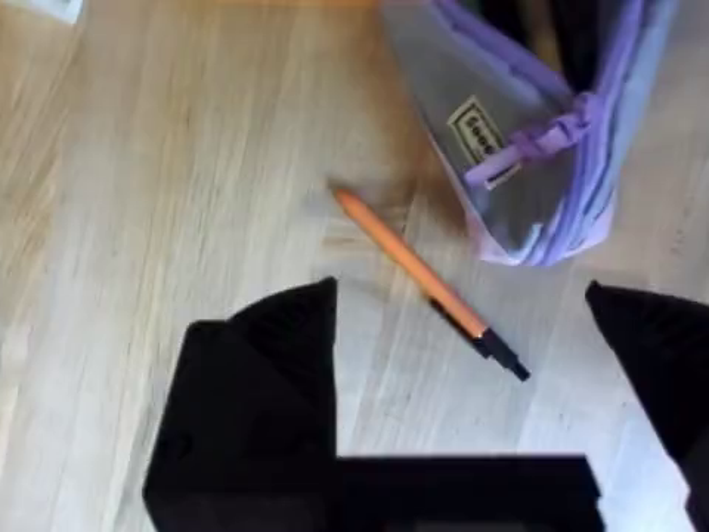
Estimate the distance that separates the surface at (118, 45) and the surface at (138, 288).
about 6.1 in

I'd like the distance from the camera to the surface at (547, 154).
about 8.9 in

What's the camera's distance to the surface at (138, 288)?
about 13.5 in

Quick one: the surface at (640, 204) or the surface at (166, 118), which is farther out from the camera?
the surface at (166, 118)

Along the viewing direction, how far away is the surface at (118, 45)?
about 13.3 in

Please give distance of the surface at (166, 118) from the surface at (299, 169).
about 3.6 in

Need depth of the surface at (179, 346) from the camera.
about 13.4 in

Could you estimate how far the surface at (299, 169) is from the camera?
about 12.6 in

